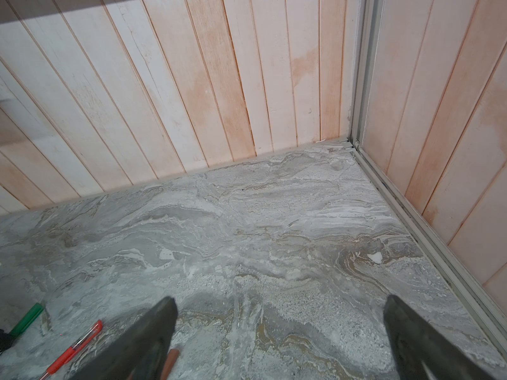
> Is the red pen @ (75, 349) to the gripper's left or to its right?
left
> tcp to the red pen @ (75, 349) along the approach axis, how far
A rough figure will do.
About 0.11 meters.
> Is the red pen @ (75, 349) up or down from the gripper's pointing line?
Down.
